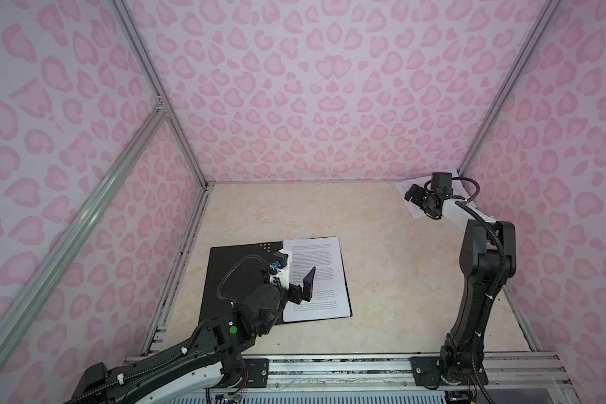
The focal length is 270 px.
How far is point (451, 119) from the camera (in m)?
1.036
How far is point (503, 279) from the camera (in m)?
0.576
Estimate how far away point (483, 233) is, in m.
0.582
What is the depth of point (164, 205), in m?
0.993
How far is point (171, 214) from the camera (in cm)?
103.5
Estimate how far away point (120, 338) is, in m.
0.764
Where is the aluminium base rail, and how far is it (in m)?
(501, 370), 0.762 m
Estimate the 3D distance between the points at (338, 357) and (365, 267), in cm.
30.9
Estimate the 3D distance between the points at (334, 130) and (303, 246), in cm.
47.7
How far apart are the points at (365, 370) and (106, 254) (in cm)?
78.8
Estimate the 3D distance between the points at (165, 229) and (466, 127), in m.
1.232
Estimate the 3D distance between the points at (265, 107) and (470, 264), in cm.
83.2
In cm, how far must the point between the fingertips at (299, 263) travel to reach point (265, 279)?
11.0
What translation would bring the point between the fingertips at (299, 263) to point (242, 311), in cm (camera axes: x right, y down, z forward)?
-11.5, 6.8, -16.4
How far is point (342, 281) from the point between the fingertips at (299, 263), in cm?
24.4
